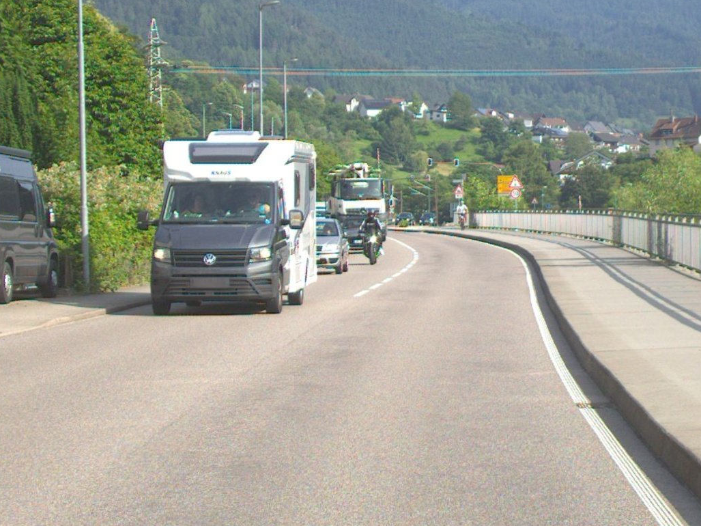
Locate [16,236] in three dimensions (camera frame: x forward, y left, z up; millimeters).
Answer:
(36401, 5167, 407)

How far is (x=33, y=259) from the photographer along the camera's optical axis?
3779cm

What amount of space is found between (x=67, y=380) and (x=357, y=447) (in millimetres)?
6370

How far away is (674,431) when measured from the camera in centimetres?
1564

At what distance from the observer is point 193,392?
65.7 feet

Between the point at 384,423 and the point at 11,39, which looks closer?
the point at 384,423

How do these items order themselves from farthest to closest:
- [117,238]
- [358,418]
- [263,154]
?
[117,238] > [263,154] > [358,418]

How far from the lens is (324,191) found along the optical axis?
39146mm

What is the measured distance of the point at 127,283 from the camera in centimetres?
4327

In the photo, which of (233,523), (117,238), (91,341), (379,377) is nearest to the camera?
(233,523)

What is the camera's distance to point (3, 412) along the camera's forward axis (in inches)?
717

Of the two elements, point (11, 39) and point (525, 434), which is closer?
point (525, 434)

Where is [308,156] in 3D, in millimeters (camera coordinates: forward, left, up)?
(38283, 684, 1729)

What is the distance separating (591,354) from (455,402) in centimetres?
678

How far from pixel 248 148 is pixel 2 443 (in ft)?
77.2

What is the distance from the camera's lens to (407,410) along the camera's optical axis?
18.6 metres

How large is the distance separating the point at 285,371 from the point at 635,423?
5943mm

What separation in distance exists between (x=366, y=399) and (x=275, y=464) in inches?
200

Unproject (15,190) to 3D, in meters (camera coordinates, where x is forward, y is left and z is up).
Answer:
(36.47, 5.20, 1.11)

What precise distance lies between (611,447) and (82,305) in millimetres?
21465

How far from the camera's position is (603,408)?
19.1 m

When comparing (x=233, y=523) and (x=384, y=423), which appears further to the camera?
(x=384, y=423)

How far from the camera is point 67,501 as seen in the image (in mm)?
12638
